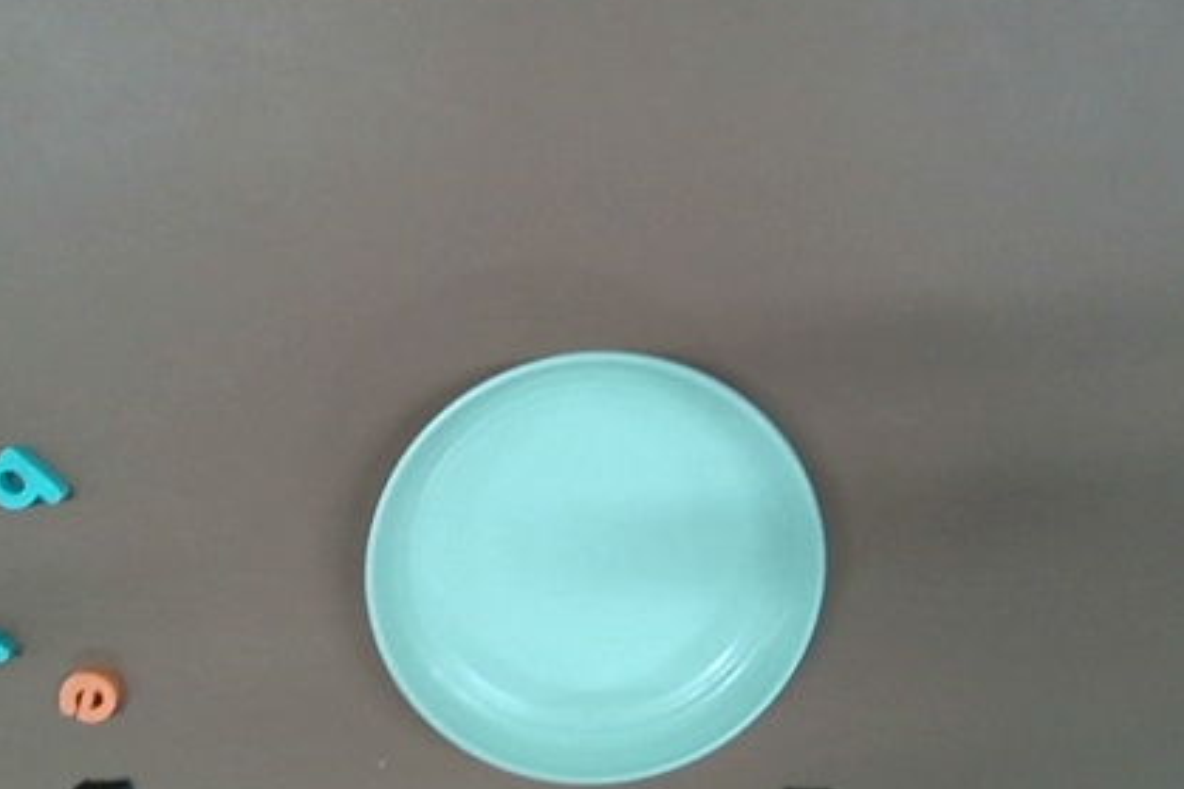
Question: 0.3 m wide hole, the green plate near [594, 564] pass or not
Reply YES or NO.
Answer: YES

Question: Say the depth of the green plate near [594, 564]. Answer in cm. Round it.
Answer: Maybe 49 cm.

